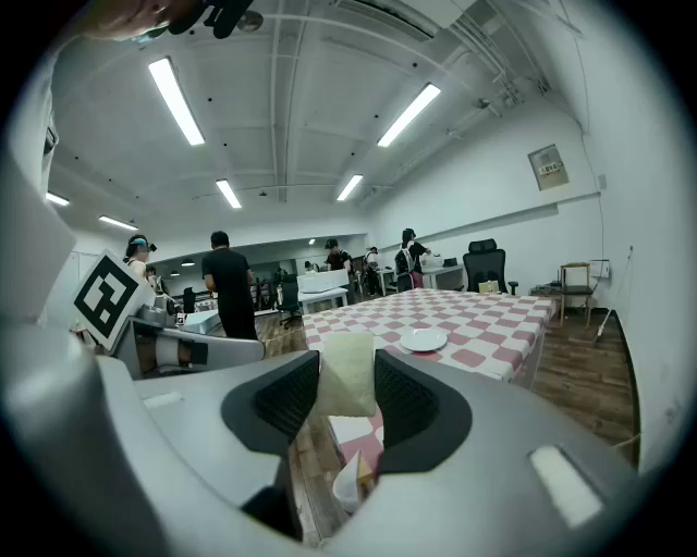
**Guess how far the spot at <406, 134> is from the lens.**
239.9cm

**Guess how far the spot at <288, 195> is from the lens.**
428.6cm

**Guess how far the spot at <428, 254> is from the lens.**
279.6cm

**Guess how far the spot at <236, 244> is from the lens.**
418.5cm

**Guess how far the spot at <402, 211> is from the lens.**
400.8cm

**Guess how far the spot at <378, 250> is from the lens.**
550.4cm

